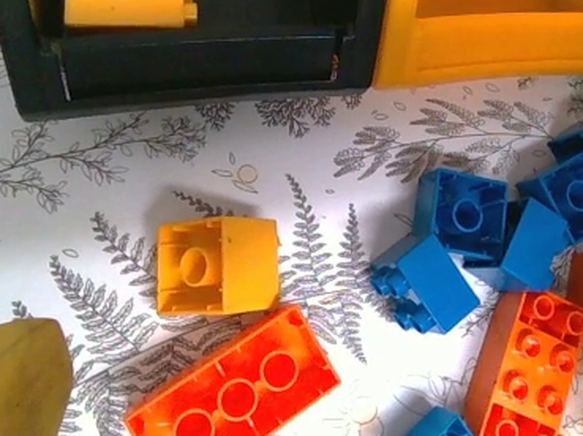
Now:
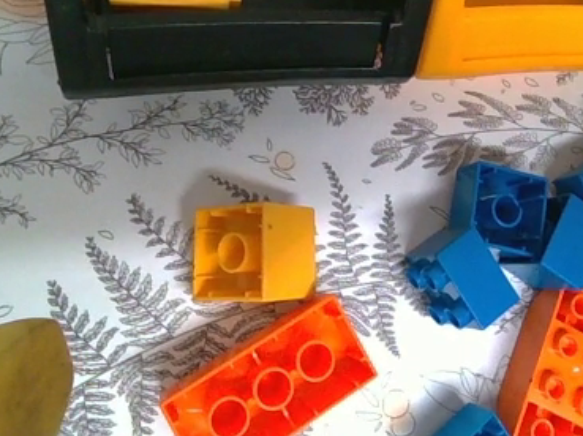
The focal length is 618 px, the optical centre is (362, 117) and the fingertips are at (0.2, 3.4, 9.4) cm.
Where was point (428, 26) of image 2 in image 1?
[382, 38]
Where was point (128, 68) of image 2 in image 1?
[85, 89]
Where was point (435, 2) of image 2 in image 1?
[386, 14]
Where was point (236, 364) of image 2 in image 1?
[200, 377]
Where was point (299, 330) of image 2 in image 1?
[262, 341]
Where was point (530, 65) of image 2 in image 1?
[488, 72]
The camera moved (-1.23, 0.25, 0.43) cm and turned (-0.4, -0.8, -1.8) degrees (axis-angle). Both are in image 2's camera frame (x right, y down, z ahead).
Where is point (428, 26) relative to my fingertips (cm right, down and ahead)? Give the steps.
Same point in image 1: (382, 38)
Lens distortion: small
Corrected for the turn = (382, 38) rotated by (0.4, 0.8, 1.8) degrees = (393, 34)
Disparity in x = 393 - 428 = -35 px
Pixels from centre = 393 - 362 = 31 px
Depth = (focal length * move right - pixels from centre * move ahead) / disparity = (618 * (-1.23) - 31 * 0.43) / (-35) = (-760.14 - 13.33) / (-35) = -773.47 / (-35) = 22.1 cm
Right of the camera = (x - centre x) * depth / focal length = (428 - 362) * 22.1 / 618 = 2.4 cm
Down from the camera = (y - centre y) * depth / focal length = (26 - 117) * 22.1 / 618 = -3.3 cm
Offset = (right, down, depth) - fingertips = (2.4, -3.3, 22.1) - (0.2, 3.4, 9.4) = (2.2, -6.7, 12.7) cm
Between the fingers? no
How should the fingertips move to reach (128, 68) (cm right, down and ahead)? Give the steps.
Same point in image 1: (85, 89)
Lens distortion: small
Corrected for the turn = (85, 89) rotated by (0.4, 0.8, 1.8) degrees = (96, 76)
Disparity in x = 96 - 128 = -32 px
Pixels from centre = 96 - 362 = -266 px
Depth = (focal length * move right - pixels from centre * move ahead) / disparity = (618 * (-1.23) - (-266) * 0.43) / (-32) = (-760.14 - (-114.38)) / (-32) = -645.76 / (-32) = 20.2 cm
Right of the camera = (x - centre x) * depth / focal length = (128 - 362) * 20.2 / 618 = -7.6 cm
Down from the camera = (y - centre y) * depth / focal length = (68 - 117) * 20.2 / 618 = -1.6 cm
Offset = (right, down, depth) - fingertips = (-7.6, -1.6, 20.2) - (0.2, 3.4, 9.4) = (-7.8, -5.0, 10.8) cm
Between the fingers? no
